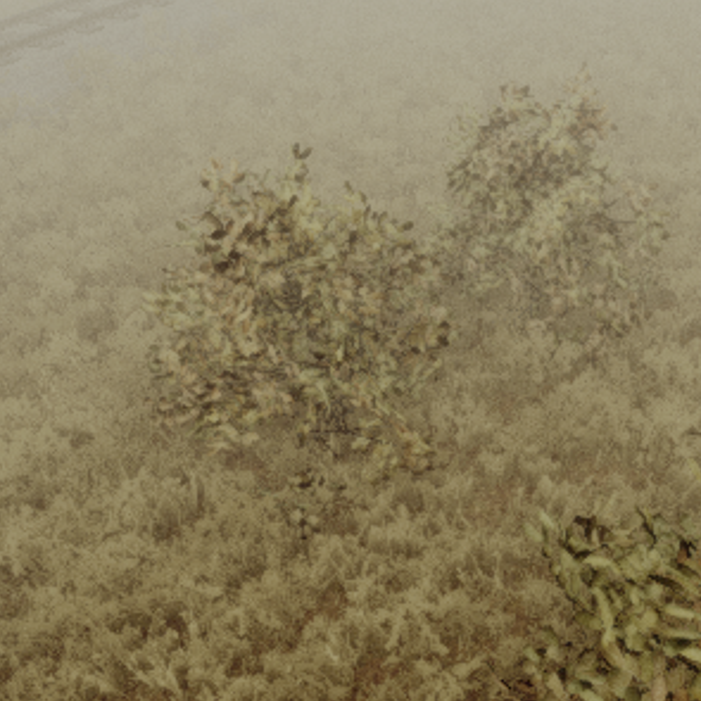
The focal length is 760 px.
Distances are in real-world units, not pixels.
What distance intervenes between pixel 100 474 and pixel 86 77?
10.1 meters

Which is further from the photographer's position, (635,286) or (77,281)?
(77,281)

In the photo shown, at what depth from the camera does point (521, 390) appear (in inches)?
294

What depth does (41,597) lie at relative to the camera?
18.5 feet

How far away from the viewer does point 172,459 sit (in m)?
6.90

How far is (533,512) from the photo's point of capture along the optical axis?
6027 millimetres

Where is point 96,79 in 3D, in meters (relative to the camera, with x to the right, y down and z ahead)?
(-4.32, -4.60, 13.79)

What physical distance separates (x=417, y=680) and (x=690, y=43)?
12.8 m

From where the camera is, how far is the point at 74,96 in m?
14.1

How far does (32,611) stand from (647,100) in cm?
1116

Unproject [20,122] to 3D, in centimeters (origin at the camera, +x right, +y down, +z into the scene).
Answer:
(-534, -367, 1312)

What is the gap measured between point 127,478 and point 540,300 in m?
4.48

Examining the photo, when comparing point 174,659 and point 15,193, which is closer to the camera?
point 174,659

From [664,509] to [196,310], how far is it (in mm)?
4089

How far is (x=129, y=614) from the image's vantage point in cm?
580

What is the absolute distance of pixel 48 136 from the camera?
493 inches

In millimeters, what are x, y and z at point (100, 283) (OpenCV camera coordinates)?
(-3038, -781, 9690)

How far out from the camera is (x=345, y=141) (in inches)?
468

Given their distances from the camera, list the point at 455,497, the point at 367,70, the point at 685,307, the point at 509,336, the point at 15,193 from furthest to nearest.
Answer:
the point at 367,70
the point at 15,193
the point at 685,307
the point at 509,336
the point at 455,497

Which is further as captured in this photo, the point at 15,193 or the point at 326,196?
the point at 15,193

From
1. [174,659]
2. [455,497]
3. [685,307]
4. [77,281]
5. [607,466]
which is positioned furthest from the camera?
[77,281]

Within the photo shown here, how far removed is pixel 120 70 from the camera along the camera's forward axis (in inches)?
587

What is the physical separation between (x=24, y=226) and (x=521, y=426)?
25.7 ft
